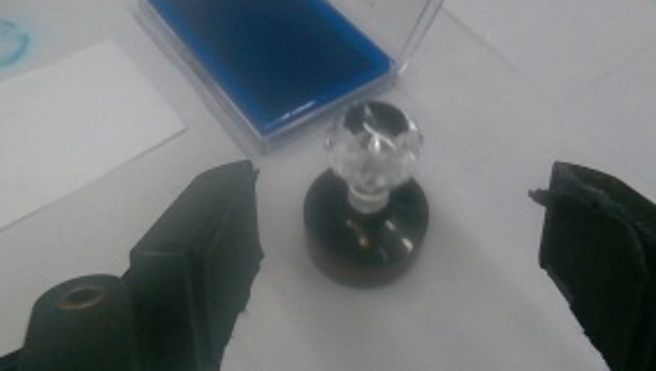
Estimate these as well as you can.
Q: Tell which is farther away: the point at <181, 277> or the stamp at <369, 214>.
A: The stamp at <369, 214>, I'd say.
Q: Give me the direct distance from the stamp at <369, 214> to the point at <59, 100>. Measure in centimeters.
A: About 17.6 cm.
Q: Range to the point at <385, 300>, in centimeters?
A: The point at <385, 300> sits about 21.3 cm away.
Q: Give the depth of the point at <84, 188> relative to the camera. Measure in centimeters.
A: Estimated at 23.8 cm.
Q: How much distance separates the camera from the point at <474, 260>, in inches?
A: Around 8.9 in.
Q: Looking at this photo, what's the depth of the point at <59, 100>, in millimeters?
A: Roughly 266 mm from the viewpoint.
